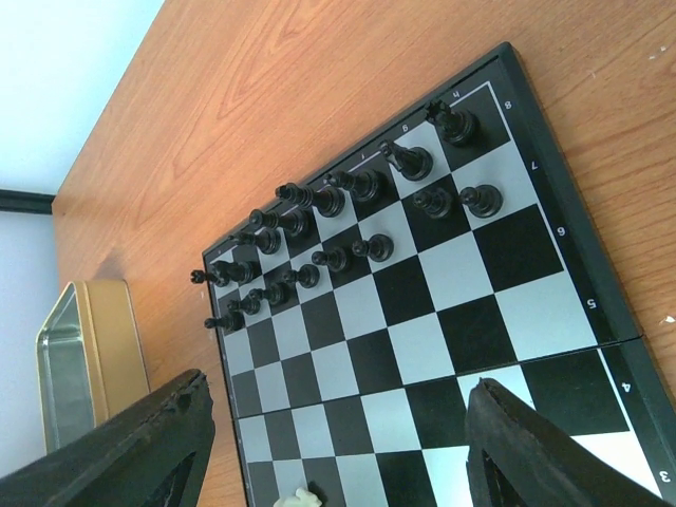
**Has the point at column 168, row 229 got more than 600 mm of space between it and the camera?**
No.

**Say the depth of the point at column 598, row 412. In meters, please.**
0.162 m.

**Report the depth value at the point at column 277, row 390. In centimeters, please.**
Around 28.8 cm.

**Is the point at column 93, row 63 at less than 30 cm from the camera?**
No.

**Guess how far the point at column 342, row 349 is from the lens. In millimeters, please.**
The point at column 342, row 349 sits about 249 mm away.

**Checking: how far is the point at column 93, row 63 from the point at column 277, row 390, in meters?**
roughly 0.531 m

